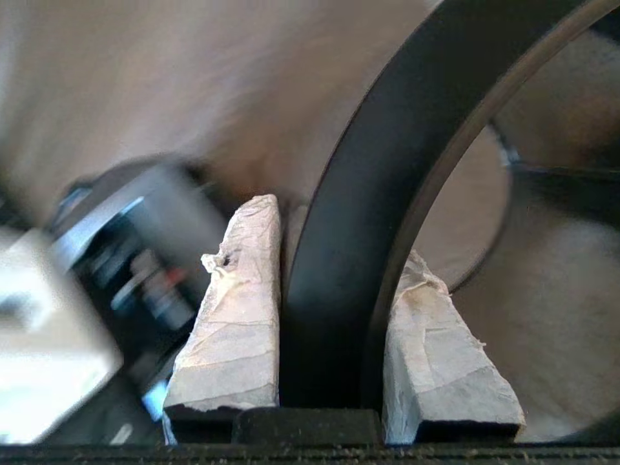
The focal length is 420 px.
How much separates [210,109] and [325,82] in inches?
11.15

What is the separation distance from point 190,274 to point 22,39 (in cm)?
87.5

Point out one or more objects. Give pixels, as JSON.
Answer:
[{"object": "black rim ring", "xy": [343, 258]}]

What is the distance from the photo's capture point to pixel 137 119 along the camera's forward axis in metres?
1.023

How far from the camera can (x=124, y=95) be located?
1003mm

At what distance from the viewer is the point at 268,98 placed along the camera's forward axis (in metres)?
0.819

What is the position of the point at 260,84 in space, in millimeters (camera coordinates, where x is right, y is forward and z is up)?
(-100, 827, 294)

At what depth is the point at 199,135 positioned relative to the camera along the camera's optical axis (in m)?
0.920

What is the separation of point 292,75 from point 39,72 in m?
0.684

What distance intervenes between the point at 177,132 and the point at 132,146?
0.549 feet

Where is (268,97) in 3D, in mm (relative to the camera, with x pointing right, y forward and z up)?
(-84, 820, 267)

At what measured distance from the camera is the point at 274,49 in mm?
804

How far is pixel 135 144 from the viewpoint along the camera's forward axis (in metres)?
1.032

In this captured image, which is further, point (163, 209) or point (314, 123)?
point (314, 123)

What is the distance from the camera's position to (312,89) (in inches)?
30.30

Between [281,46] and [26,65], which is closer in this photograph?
[281,46]
